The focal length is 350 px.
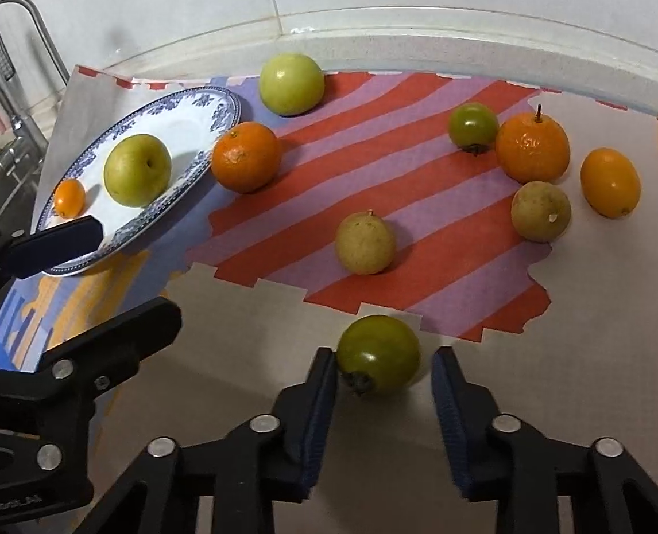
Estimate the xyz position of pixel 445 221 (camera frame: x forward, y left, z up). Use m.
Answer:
(0.159, -0.054, 0.021)

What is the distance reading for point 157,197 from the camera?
209 millimetres

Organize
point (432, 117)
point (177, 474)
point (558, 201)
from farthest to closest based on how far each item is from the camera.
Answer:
point (432, 117), point (558, 201), point (177, 474)

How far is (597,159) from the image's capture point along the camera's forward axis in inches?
5.10

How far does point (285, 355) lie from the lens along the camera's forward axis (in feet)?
0.46

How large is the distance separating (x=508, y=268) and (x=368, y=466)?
98mm

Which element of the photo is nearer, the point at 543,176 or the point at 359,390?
the point at 359,390

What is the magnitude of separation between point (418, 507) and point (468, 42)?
264 millimetres

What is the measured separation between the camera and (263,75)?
0.23 metres

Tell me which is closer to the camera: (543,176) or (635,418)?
(635,418)

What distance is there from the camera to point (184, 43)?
29.3 centimetres

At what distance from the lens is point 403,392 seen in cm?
12.0

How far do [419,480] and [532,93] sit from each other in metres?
0.24

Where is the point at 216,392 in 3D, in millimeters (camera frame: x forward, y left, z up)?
(137, 48, -52)

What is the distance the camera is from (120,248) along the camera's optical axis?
186 millimetres

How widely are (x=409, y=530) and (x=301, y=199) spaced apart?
162 mm

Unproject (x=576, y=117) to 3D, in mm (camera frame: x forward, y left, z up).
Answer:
(175, -159, 100)

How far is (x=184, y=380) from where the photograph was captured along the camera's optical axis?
14.3 centimetres

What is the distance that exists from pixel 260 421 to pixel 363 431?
50 millimetres

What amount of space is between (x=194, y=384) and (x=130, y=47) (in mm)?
400

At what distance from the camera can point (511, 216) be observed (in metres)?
0.14

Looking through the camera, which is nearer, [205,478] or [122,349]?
[205,478]

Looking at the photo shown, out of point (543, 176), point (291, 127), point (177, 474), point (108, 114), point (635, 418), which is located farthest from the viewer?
point (108, 114)
